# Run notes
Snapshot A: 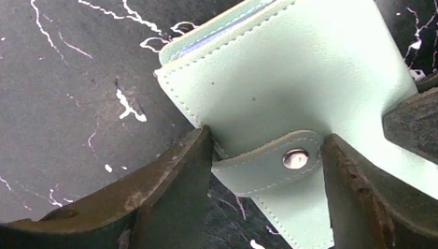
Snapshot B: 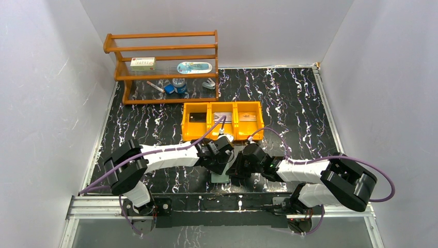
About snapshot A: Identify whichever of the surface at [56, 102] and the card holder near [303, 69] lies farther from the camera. surface at [56, 102]
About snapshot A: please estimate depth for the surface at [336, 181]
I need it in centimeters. 11.9
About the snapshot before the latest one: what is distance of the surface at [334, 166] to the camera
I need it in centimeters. 12.4
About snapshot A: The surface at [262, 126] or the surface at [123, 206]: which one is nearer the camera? surface at [123, 206]
